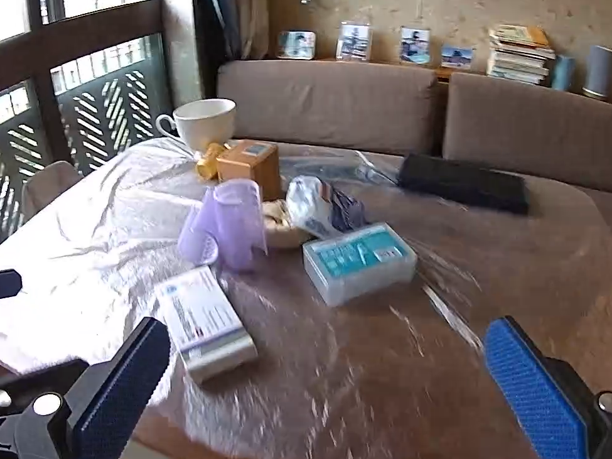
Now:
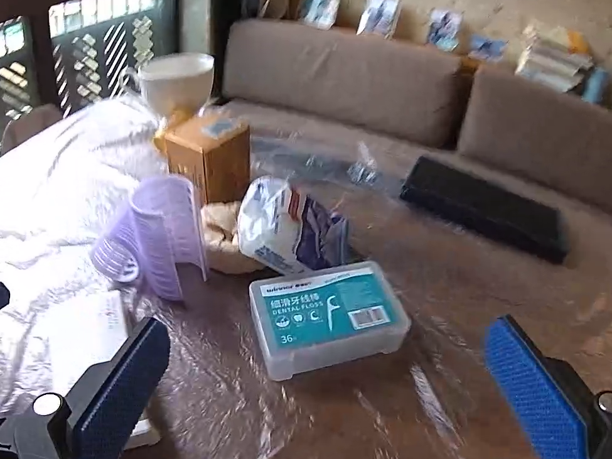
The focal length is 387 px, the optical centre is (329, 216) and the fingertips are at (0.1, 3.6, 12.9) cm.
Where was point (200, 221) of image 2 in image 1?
[261, 211]
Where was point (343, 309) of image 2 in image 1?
[370, 251]
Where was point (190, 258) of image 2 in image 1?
[255, 239]
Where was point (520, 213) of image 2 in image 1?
[490, 184]
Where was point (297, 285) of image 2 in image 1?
[336, 241]
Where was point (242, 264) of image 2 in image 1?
[291, 239]
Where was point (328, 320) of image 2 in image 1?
[362, 259]
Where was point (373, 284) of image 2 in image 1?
[387, 235]
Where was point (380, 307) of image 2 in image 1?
[394, 247]
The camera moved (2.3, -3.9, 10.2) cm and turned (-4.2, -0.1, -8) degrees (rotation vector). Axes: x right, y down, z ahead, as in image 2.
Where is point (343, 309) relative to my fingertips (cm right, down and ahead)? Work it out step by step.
In image 1: (370, 251)
Lens distortion: small
Corrected for the turn = (370, 251) rotated by (4.2, 0.1, 8) degrees = (367, 228)
Parallax in y = 228 - 309 = -81 px
Pixels from centre = 228 - 216 = 12 px
Depth = (focal length × move down - pixels from centre × move ahead) / parallax = (387 × (-3.9) - 12 × 10.2) / (-81) = (-1509.3 - 122.4) / (-81) = -1631.7 / (-81) = 20.1 cm
Right of the camera ≈ 0.8 cm
Down from the camera ≈ 5.0 cm
Offset = (right, down, depth) - fingertips = (0.8, 5.0, 20.1) - (0.1, 3.6, 12.9) = (0.7, 1.4, 7.2) cm
Between the fingers? no
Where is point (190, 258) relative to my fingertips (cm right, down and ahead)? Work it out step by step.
In image 1: (255, 239)
Lens distortion: too large to triangulate
Depth ≈ 22.8 cm
Right of the camera ≈ -8.6 cm
Down from the camera ≈ 2.6 cm
Offset = (right, down, depth) - fingertips = (-8.6, 2.6, 22.8) - (0.1, 3.6, 12.9) = (-8.7, -1.0, 9.9) cm
Between the fingers? no
